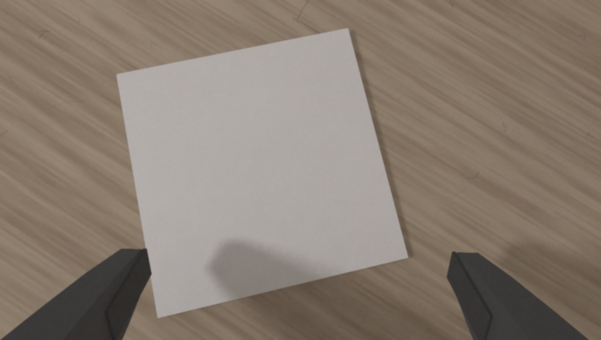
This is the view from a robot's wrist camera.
Estimate the distance that separates pixel (298, 145) and the tile near (256, 171). In mm, please. A rough figure will do. Reply in plain English. It comes to 18 mm.
Measure pixel (104, 246) to pixel (225, 122), straight line. In mm, please. A rough figure will do. Reply in plain English. Estimated: 63 mm.
How far does pixel (442, 176) lie from the point of view of this shot in mm? A rough figure will do. Reply in plain English. Around 147 mm.
camera to pixel (409, 162) distance pls
In mm, please. A rough figure will do. Reply in plain English. Roughly 147 mm from the viewpoint.
Let me check the distance from pixel (409, 162) to pixel (442, 176). In mm, please. A rough figure will do. Reply in plain English. ~13 mm
camera to pixel (213, 77) distance pls
In mm, please. A rough figure will do. Reply in plain English. 147 mm from the camera.
Where along the depth axis is the tile near (256, 171), counting from the camera in mm? A rough figure will do. Reply in plain English. Somewhere near 142 mm.
Compute the depth of pixel (225, 122) in camera coordinates. In mm, please. A rough figure will do. Reply in plain English. Maybe 145 mm.
